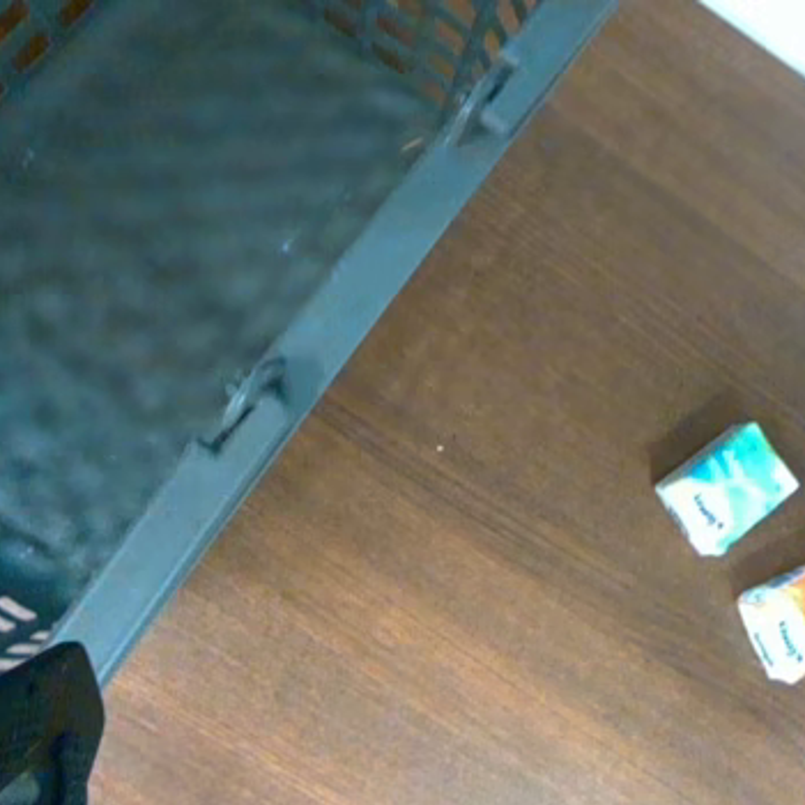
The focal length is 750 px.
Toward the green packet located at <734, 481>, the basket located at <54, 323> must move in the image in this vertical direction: down.
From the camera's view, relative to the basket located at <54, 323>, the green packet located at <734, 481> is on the right.
